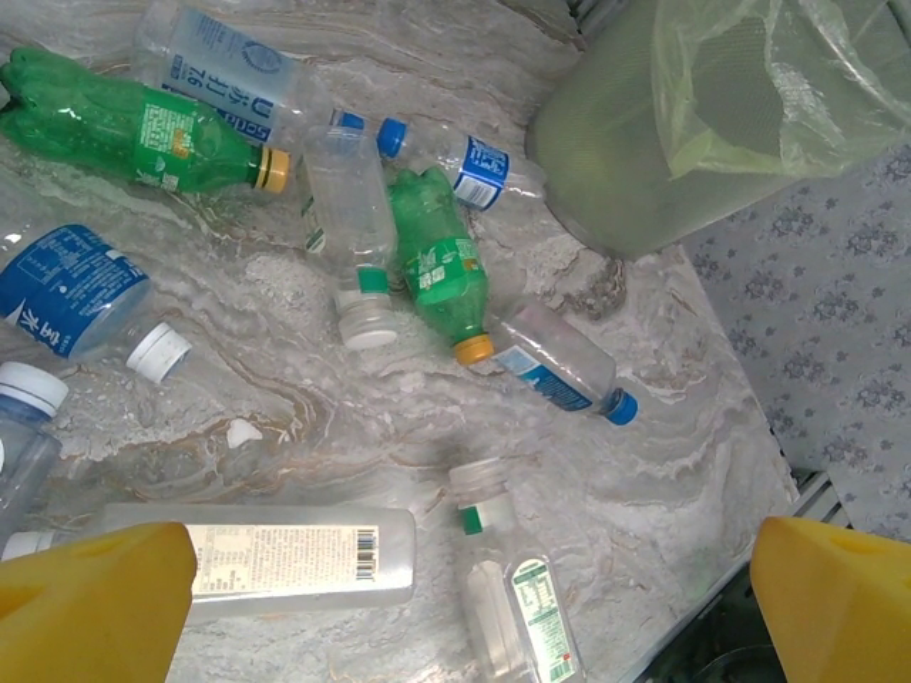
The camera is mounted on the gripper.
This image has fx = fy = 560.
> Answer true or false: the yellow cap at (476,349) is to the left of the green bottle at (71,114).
False.
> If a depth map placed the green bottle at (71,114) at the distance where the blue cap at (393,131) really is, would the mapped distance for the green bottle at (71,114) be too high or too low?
Too high.
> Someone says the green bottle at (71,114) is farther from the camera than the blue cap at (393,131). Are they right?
No.
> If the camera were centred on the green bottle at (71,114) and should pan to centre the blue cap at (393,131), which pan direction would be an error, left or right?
Left.
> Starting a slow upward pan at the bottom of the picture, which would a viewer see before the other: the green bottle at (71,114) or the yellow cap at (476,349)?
The yellow cap.
